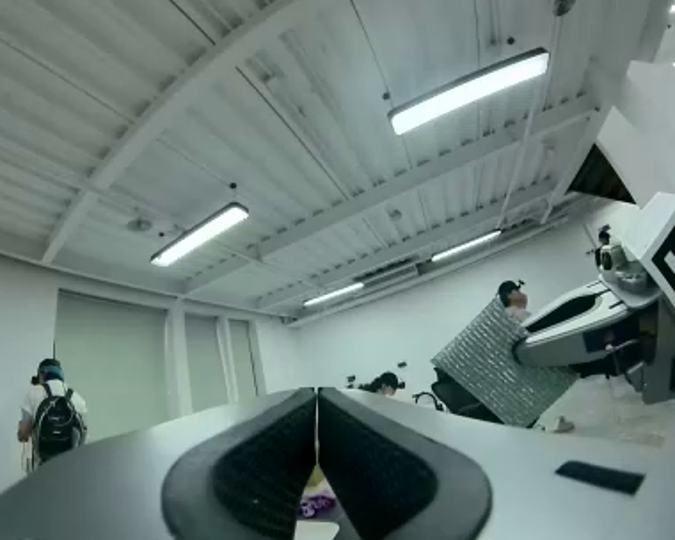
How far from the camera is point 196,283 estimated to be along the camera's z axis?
11.003 feet

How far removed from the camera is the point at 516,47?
1413 mm

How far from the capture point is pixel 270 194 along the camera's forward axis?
2.345m

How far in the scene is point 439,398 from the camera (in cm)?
228.0

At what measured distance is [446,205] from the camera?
3.430 metres

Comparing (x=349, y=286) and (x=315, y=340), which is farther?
(x=315, y=340)

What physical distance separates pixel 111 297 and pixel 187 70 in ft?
9.344

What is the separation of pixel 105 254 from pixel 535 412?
3.450m

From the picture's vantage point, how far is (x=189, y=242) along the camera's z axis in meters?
2.073

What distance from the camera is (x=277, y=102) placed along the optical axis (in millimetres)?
1500

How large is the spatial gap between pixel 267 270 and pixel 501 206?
364.6cm

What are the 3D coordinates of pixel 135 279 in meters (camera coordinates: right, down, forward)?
(-2.473, 0.148, 2.765)

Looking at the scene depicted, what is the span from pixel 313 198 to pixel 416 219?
166.4cm

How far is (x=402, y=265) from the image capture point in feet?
15.809

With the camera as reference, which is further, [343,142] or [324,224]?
[324,224]

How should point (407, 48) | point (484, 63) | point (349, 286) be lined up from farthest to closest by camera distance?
point (349, 286) → point (484, 63) → point (407, 48)

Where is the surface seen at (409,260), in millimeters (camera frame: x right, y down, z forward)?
(1307, -171, 4791)

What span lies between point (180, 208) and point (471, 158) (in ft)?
9.096

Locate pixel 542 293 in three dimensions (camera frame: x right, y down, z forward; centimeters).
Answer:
(379.6, 47.6, 436.1)

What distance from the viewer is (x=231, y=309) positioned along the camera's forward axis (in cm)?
454.4

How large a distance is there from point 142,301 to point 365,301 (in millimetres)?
3853

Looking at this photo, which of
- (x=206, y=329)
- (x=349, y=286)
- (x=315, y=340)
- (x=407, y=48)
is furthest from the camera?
(x=315, y=340)

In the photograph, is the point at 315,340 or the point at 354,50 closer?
the point at 354,50
